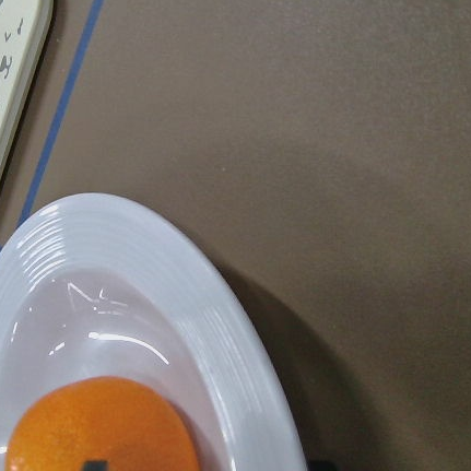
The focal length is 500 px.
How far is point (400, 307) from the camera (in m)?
0.144
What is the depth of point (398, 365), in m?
0.143
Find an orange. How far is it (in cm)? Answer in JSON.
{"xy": [107, 422], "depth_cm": 17.0}
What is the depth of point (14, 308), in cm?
24.0
